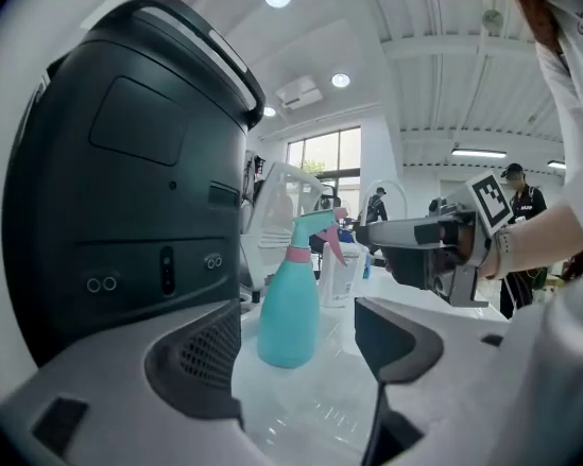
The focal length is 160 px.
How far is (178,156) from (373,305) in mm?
349

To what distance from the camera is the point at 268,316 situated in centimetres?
17.7

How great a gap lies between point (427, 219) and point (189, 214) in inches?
14.72

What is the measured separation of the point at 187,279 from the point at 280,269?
9.18 inches

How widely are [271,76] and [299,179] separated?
17.501ft

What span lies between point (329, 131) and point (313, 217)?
6.282 meters

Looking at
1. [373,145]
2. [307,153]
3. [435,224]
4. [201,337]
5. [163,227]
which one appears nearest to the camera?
[201,337]

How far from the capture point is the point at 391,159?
3.842 metres

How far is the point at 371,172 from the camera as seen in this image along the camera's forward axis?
423.3 cm

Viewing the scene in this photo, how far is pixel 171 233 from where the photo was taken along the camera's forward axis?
255mm

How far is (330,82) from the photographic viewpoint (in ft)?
11.462

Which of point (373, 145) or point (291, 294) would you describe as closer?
point (291, 294)

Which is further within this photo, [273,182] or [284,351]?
[273,182]

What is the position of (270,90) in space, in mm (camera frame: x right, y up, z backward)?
(-740, 4636, -4126)

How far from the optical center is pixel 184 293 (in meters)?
0.285

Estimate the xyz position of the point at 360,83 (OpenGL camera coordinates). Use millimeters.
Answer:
(1945, 4265, -3262)

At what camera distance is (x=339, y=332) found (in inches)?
10.10

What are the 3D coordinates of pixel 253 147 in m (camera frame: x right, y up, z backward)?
(-1.573, 3.468, -5.903)

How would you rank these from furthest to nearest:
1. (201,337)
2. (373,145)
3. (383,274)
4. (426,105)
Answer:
(373,145) → (426,105) → (383,274) → (201,337)

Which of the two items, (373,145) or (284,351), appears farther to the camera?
(373,145)

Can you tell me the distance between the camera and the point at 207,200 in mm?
326

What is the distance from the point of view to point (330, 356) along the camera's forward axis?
20.0 cm

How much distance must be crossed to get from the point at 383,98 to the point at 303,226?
2.506m
